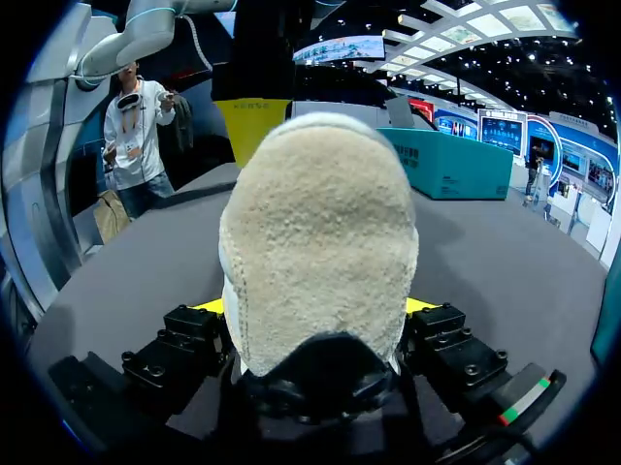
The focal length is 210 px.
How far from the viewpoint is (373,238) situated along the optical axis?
0.055 metres

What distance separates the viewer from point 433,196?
371 millimetres

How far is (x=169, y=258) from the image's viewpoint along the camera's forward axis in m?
0.197

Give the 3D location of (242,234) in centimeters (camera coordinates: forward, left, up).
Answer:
(5.4, 2.0, -0.3)

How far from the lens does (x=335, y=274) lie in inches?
2.08

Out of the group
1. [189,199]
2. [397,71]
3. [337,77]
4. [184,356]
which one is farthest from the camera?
[397,71]

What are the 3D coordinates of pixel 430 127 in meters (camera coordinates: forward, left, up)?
(2.458, -1.697, 1.423)

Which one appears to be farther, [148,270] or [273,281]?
[148,270]

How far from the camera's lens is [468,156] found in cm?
33.0

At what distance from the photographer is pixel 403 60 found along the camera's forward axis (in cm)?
362.7

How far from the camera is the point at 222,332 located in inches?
2.95

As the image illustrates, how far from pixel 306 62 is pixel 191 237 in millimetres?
2745

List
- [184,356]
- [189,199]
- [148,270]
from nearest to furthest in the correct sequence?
[184,356], [148,270], [189,199]

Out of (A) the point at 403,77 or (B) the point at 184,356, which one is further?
(A) the point at 403,77

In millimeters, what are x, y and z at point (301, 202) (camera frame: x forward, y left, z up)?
(52, 4, 5)

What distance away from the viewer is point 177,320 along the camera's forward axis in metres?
0.062

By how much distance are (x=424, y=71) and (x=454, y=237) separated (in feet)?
19.537

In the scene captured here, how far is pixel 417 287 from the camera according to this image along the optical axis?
0.524 feet

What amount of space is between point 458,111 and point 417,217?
5912 millimetres

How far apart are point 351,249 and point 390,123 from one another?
9.208ft

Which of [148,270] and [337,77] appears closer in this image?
[148,270]

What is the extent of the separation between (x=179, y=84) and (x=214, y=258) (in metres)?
3.218

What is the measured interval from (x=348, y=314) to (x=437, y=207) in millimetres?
358
